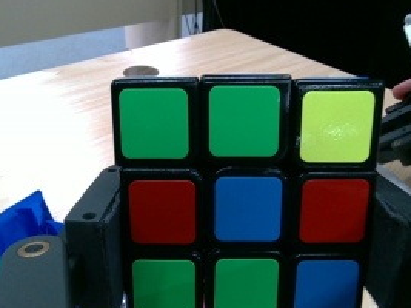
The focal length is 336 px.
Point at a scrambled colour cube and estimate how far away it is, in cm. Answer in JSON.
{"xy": [245, 198], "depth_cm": 7.6}
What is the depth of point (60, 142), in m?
0.331
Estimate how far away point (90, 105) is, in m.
0.389
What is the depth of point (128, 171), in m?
0.078
